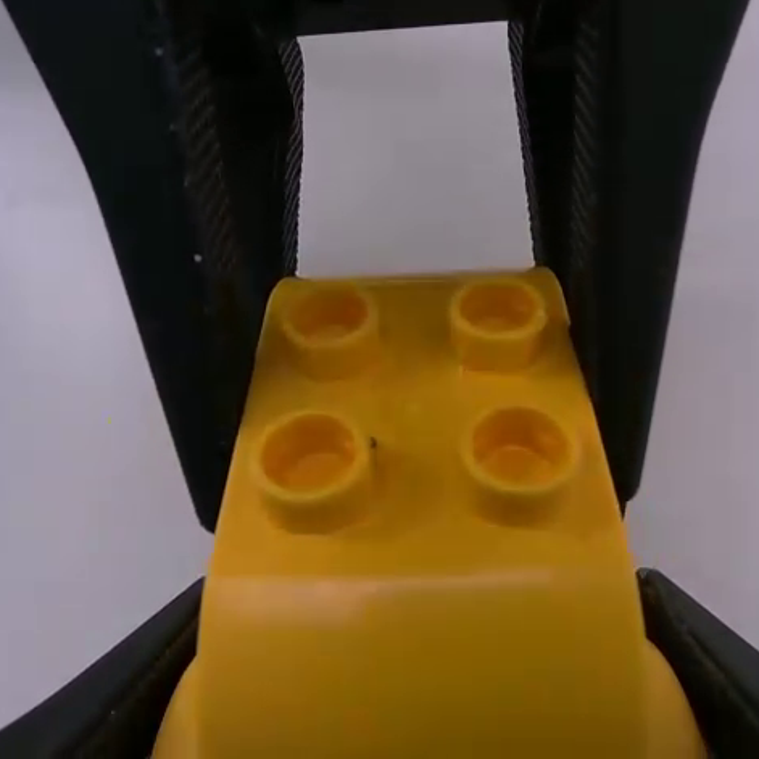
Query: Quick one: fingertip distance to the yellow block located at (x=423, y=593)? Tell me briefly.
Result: About 4.5 cm from the yellow block.
